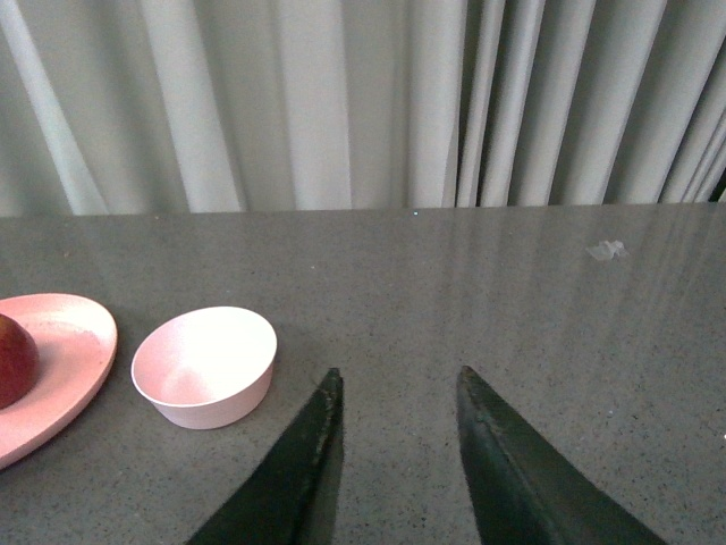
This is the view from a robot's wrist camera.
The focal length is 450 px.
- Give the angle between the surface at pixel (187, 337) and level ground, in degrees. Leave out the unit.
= 65
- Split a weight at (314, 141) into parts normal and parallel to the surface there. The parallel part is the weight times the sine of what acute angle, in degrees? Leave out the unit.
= 84
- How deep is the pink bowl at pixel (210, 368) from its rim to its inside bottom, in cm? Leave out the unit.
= 3.9
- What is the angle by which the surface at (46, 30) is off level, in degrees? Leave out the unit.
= 87
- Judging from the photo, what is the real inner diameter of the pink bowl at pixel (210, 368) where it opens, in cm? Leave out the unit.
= 11.3
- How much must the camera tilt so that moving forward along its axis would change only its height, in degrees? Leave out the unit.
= 58
